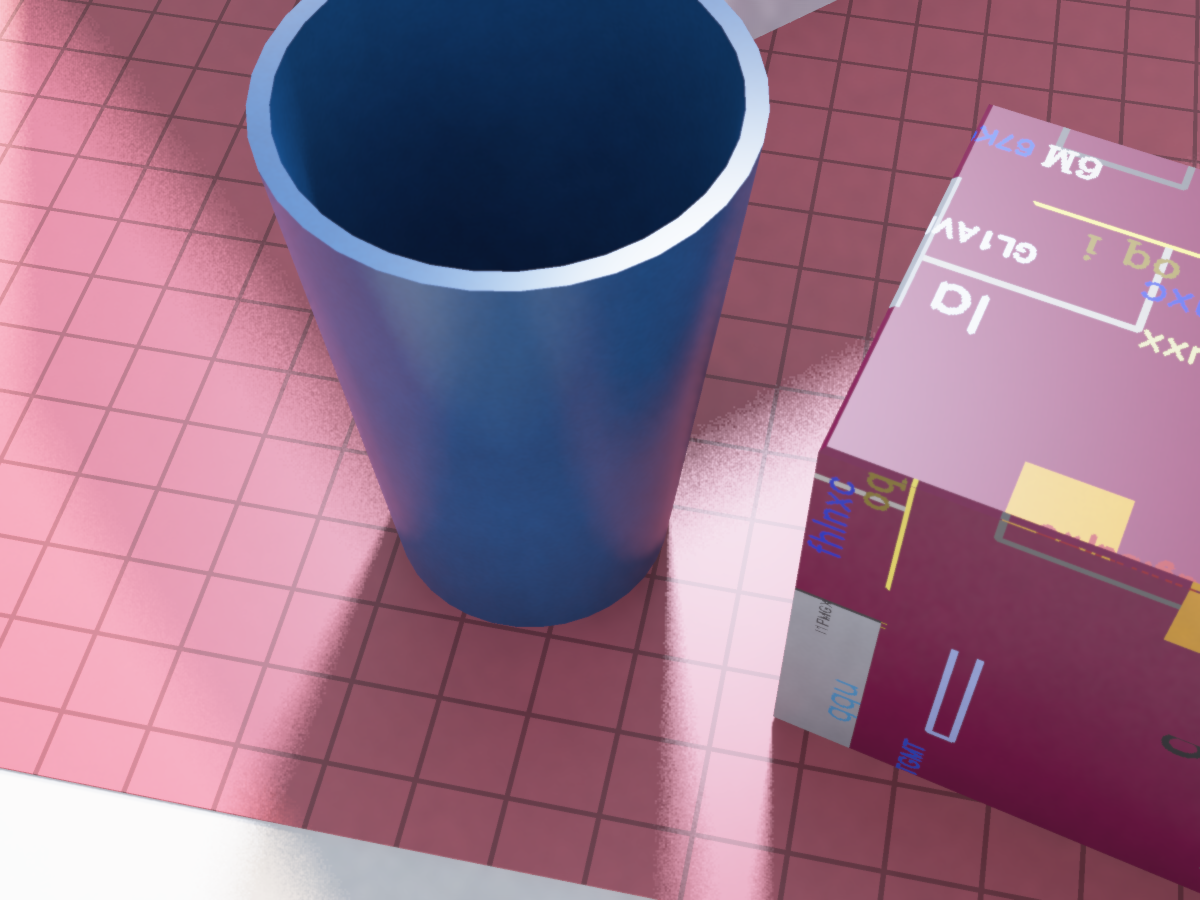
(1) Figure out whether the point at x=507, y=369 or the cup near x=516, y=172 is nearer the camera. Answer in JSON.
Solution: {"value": "point at x=507, y=369"}
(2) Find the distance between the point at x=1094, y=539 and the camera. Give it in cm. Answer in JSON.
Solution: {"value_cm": 21.4}
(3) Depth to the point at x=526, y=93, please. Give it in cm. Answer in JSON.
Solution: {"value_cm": 26.5}
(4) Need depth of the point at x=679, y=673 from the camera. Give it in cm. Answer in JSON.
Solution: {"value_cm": 28.9}
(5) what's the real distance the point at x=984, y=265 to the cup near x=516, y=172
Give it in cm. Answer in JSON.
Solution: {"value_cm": 7.8}
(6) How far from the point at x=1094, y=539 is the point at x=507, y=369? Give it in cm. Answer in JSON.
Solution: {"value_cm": 7.6}
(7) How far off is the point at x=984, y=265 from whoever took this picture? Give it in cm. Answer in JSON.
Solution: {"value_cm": 24.0}
